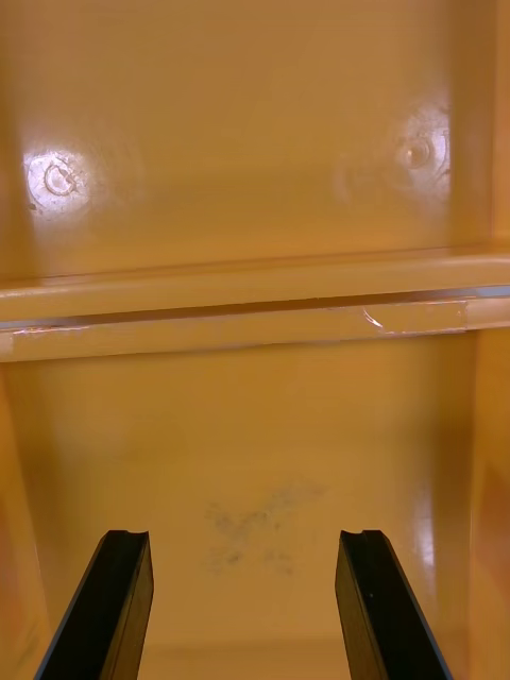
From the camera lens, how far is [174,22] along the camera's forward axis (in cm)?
22.8

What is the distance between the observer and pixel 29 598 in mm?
280

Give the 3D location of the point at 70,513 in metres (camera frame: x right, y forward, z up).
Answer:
(-0.119, 0.283, -0.118)

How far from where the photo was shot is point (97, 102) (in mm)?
236

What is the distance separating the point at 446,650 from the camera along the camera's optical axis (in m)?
0.302

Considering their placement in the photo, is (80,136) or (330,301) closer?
(330,301)

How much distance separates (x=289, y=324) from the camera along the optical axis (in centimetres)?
19.4

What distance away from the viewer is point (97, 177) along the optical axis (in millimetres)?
244

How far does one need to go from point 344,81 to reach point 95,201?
0.520 ft

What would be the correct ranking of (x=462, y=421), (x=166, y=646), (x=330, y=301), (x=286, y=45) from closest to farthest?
(x=330, y=301) < (x=286, y=45) < (x=462, y=421) < (x=166, y=646)

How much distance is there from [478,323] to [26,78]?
27.5 centimetres

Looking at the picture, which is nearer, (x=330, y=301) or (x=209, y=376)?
(x=330, y=301)

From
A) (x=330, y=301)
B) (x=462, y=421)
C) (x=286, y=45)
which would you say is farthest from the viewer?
(x=462, y=421)

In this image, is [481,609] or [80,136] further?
[481,609]

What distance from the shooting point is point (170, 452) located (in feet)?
0.900

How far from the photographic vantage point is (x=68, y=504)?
0.282m

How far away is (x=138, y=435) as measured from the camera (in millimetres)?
272

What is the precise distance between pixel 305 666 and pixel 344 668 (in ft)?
0.095

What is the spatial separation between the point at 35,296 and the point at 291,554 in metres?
0.231

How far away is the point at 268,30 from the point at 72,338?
197 millimetres

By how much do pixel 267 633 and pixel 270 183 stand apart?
308mm

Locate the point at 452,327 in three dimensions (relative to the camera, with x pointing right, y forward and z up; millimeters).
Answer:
(96, 194, 6)

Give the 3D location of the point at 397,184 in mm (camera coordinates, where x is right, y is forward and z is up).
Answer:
(89, 244, 91)
